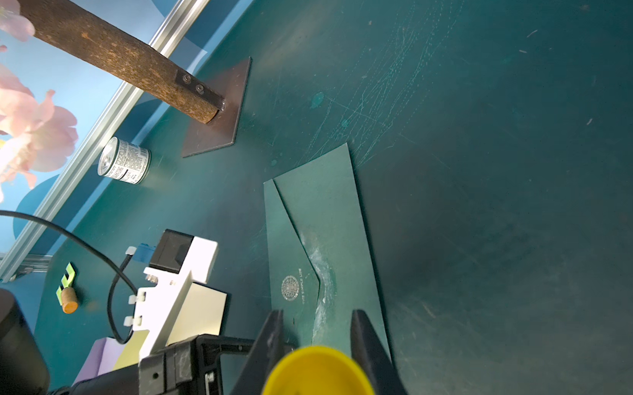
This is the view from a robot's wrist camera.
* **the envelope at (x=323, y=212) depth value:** 10 inches
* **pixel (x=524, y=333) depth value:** 6 inches
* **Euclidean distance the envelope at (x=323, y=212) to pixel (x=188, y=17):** 18 inches
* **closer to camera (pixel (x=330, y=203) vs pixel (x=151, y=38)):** pixel (x=330, y=203)
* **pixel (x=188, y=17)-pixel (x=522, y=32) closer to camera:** pixel (x=522, y=32)
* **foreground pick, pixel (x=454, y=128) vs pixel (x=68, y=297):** pixel (x=454, y=128)
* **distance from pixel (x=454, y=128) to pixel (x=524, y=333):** 5 inches
